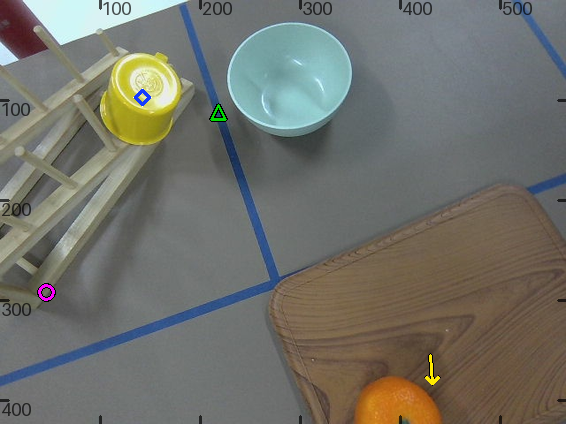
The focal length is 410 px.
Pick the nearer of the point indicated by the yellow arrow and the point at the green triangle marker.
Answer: point indicated by the yellow arrow
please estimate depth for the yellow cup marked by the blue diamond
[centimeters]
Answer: 38.6
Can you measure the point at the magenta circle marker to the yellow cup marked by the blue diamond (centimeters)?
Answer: 23.7
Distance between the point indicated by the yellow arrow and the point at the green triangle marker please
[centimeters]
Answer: 37.5
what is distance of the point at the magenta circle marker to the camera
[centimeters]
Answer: 44.2
